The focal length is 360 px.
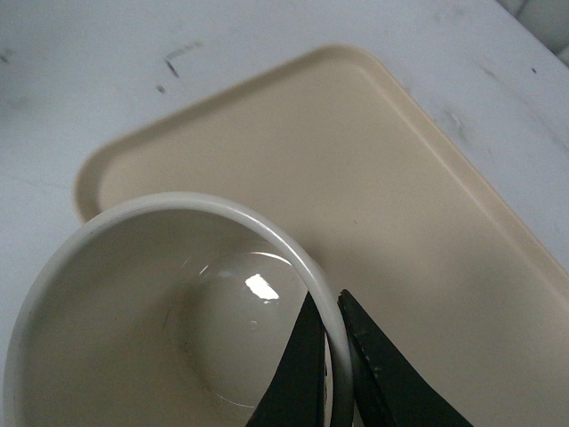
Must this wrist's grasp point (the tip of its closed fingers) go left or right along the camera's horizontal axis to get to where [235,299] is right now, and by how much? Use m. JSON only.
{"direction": "left", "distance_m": 0.029}

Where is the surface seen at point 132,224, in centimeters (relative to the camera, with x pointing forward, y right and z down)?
(9.3, -4.0, 0.2)

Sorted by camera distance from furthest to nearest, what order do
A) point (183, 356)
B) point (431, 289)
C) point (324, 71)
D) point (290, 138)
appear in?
point (324, 71)
point (290, 138)
point (431, 289)
point (183, 356)

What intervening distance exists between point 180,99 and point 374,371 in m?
0.221

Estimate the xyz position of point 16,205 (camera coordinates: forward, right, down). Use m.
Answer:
(0.203, -0.155, -0.007)

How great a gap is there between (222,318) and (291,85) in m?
0.175

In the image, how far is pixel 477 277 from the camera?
0.699 feet

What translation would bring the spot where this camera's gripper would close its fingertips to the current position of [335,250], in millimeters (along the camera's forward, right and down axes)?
(112, 23, -3)

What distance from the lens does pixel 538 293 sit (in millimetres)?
212

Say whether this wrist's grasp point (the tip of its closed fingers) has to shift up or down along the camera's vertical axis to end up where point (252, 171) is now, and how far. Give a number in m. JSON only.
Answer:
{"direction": "up", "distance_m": 0.052}

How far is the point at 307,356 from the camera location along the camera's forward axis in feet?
0.237

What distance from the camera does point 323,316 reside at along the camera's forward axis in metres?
0.083

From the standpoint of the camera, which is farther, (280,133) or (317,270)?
(280,133)

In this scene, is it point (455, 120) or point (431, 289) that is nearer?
point (431, 289)

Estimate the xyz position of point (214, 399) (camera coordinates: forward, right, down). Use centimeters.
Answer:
(14.3, -2.9, 7.4)

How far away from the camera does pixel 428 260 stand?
0.214 meters

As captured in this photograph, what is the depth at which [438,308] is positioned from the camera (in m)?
0.205

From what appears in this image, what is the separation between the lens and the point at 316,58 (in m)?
0.260

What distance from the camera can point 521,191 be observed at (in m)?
0.241

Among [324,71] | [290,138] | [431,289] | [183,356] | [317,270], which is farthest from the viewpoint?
[324,71]

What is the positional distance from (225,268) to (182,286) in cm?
1.9

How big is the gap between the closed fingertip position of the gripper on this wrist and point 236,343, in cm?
6.3

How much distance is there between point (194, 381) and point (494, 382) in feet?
0.533

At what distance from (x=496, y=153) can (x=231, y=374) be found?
23.1 cm

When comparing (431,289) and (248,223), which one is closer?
(248,223)

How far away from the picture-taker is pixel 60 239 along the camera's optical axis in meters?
0.197

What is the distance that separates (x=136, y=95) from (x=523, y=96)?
11.30 inches
